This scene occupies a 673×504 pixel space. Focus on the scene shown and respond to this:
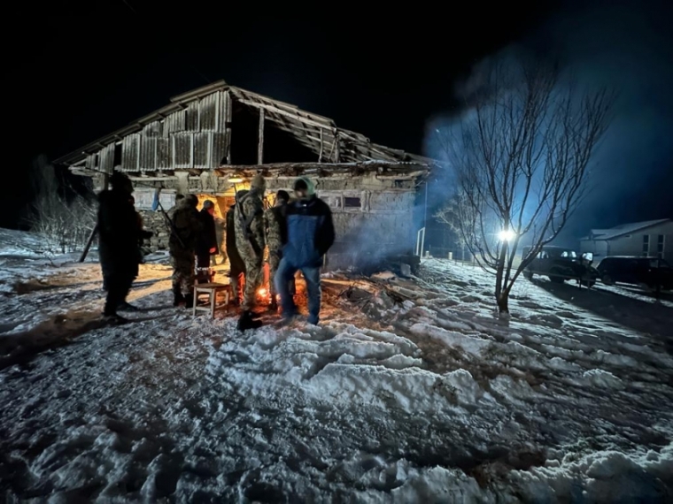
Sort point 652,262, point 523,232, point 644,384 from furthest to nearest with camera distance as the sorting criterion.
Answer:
point 652,262 → point 523,232 → point 644,384

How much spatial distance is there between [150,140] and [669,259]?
42.0 metres

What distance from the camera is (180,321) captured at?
14.6 feet

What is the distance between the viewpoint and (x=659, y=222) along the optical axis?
26.7 m

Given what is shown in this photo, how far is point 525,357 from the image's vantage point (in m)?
3.42

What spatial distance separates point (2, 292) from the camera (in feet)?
19.4

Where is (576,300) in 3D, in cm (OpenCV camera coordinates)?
(715, 144, 842)

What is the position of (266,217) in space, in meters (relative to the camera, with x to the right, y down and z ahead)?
(-1.18, -0.57, 4.72)

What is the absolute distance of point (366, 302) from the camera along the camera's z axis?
5590mm

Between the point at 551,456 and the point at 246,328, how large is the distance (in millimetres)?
3477

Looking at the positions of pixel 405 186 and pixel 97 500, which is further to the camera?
pixel 405 186

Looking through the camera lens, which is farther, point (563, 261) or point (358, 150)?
point (563, 261)

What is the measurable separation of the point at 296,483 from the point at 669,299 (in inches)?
555

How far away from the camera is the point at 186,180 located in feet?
41.7

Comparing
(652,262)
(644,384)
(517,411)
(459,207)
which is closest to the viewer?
(517,411)

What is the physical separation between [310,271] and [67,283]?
7.40m

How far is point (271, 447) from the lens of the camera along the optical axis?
1921 millimetres

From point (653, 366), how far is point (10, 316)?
9.00 m

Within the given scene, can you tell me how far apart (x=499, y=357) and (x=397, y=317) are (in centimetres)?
174

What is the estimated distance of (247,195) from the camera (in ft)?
15.1

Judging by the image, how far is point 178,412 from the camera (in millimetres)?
2246

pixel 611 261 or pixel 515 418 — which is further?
pixel 611 261

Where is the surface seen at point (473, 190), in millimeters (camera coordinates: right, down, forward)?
(2939, -1322, 6059)
